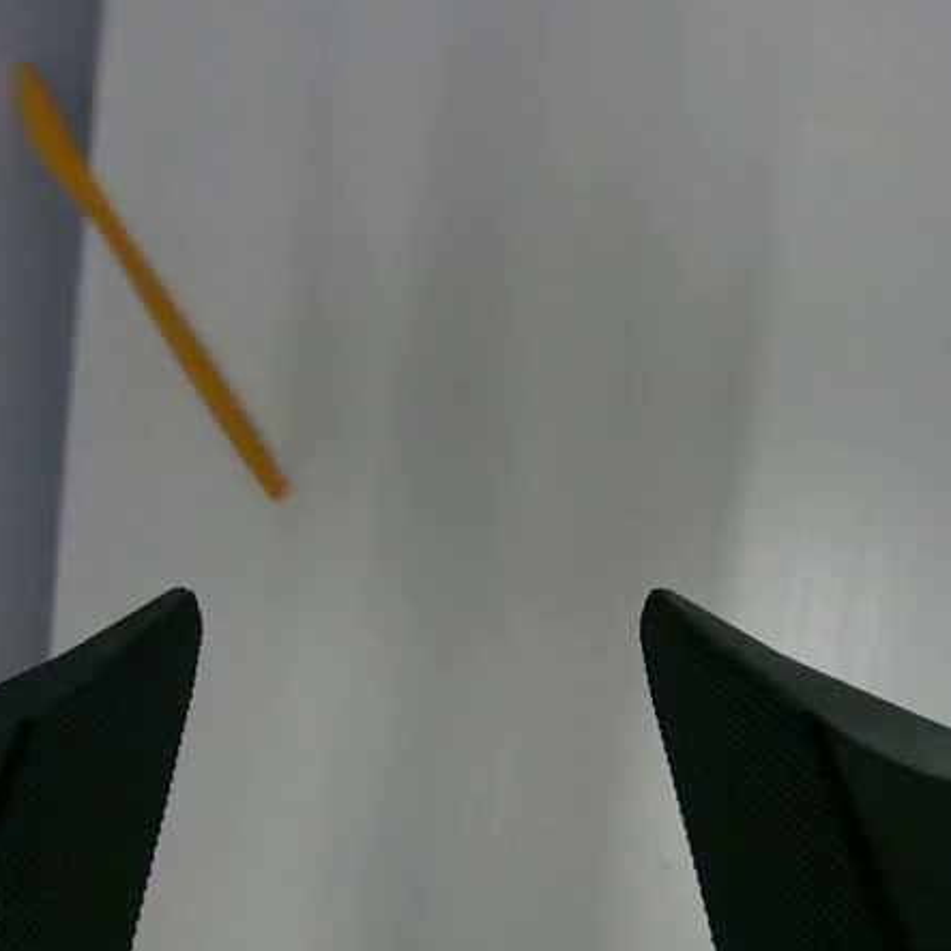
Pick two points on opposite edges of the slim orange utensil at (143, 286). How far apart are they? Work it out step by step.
Actual size ≈ 17.8 cm
Endpoints: (16, 78), (273, 499)
Apparent size = √((273 − 16)² + (499 − 78)²) = 493 px
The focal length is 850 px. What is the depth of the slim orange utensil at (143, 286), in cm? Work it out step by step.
Distance = focal length × actual size ÷ apparent size = 850 × 17.8 ÷ 493 = 30.7 cm
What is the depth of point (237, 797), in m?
0.297
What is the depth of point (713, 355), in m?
0.242
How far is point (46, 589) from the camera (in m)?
0.329
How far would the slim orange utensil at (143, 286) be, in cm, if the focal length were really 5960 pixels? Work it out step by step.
Distance = focal length × actual size ÷ apparent size = 5960 × 17.8 ÷ 493 = 215.2 cm
